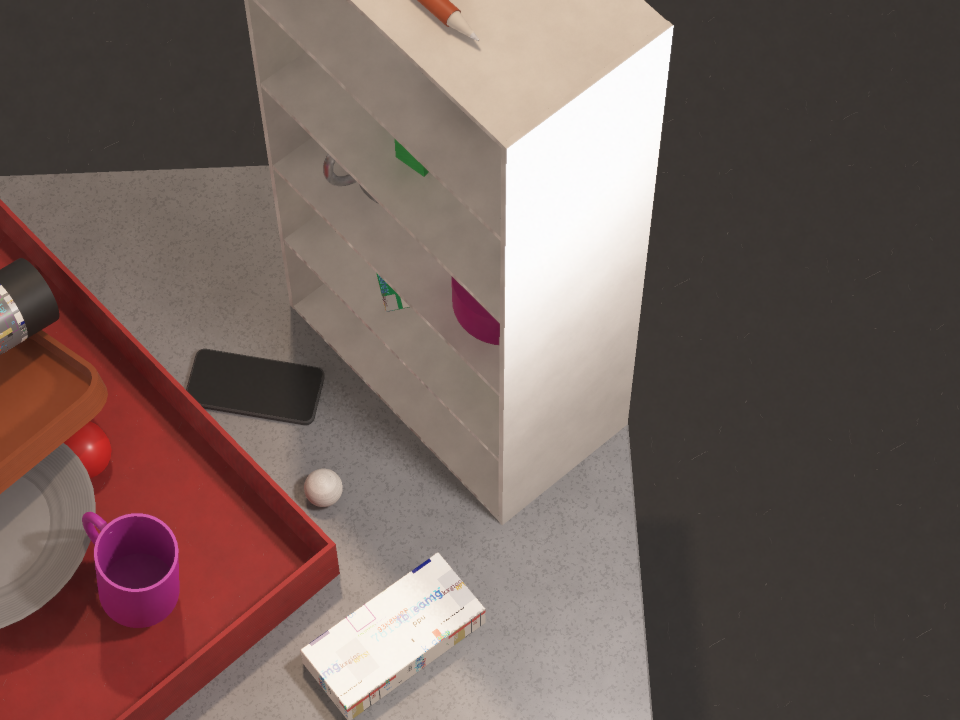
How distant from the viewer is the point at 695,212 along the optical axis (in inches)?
142.00

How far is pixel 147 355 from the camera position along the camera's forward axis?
97.01 inches

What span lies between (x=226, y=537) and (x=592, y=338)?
1.516 feet

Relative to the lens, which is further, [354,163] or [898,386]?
[898,386]

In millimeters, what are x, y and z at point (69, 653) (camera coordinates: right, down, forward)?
(-412, 295, 2386)

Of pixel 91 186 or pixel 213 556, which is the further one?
pixel 91 186

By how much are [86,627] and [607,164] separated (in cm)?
78.3

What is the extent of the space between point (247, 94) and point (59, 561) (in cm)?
148.2

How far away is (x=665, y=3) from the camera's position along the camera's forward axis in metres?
3.791

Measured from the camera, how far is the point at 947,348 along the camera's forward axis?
3.495 metres

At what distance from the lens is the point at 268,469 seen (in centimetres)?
248.5

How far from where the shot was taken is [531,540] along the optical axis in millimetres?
2446

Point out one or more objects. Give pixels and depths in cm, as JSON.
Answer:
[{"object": "ball", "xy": [323, 487], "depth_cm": 243.3}, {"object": "box", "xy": [393, 636], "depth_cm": 235.5}]

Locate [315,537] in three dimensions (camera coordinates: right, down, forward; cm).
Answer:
(-16.5, 17.9, 238.9)

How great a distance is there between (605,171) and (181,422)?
27.60 inches

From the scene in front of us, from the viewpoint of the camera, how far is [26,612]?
2337 mm

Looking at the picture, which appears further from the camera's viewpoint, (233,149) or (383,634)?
(233,149)

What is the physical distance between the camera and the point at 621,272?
2.184m
